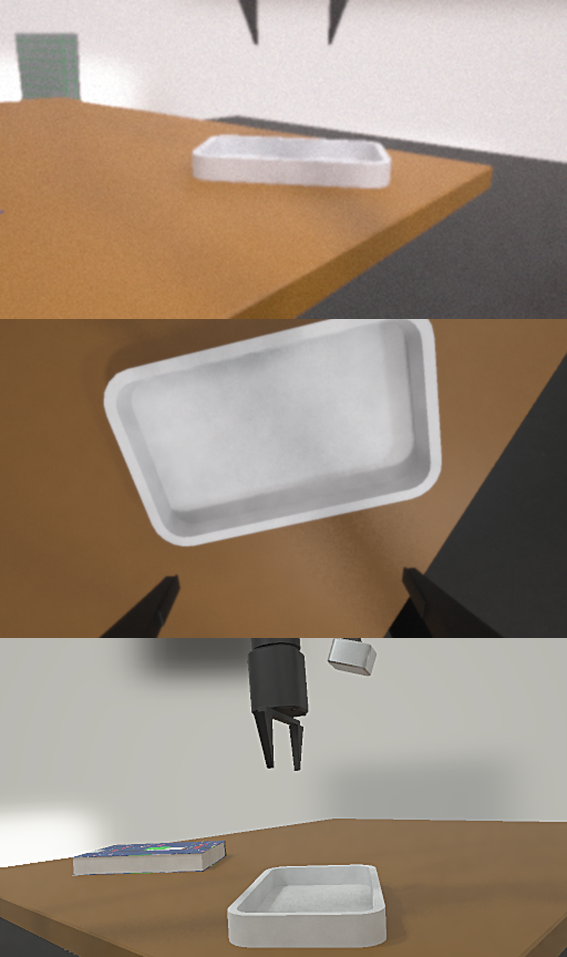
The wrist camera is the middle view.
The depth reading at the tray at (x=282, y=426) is twenty-three centimetres.
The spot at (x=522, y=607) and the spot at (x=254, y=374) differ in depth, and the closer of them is the spot at (x=254, y=374).
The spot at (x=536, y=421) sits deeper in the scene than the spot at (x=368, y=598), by seventy-three centimetres.
